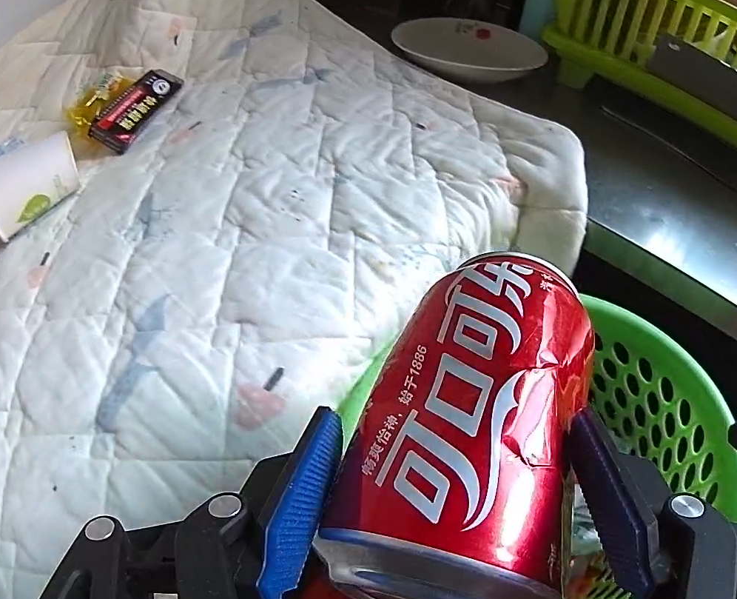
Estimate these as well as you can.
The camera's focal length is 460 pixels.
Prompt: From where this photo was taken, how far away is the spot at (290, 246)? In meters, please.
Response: 0.282m.

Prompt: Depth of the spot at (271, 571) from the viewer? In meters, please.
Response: 0.067m.

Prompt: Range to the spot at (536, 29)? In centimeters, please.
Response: 51.1cm.

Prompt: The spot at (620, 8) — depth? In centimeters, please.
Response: 34.8cm.

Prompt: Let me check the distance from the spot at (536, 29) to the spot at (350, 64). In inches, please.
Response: 11.0in.

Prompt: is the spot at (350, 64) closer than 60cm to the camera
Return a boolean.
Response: True

